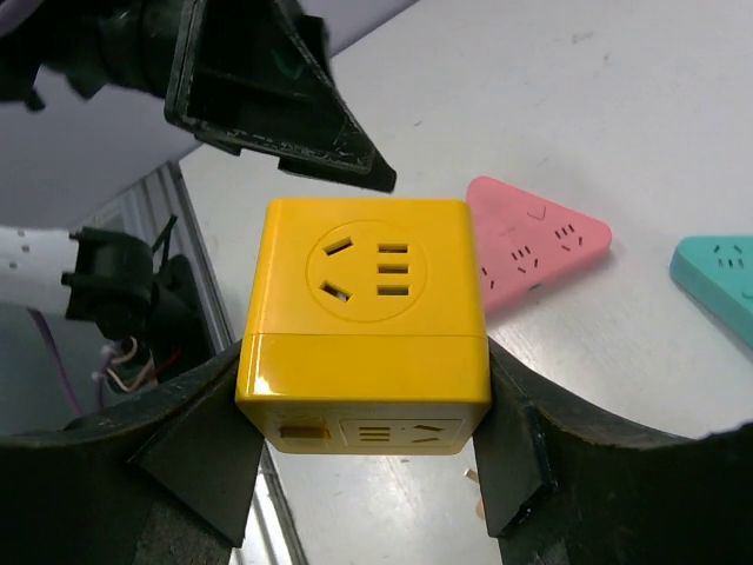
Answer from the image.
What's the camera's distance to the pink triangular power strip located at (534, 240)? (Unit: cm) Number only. 40.5
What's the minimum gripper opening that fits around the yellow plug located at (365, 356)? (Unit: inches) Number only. 2.2
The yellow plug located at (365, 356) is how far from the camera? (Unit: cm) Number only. 10.6
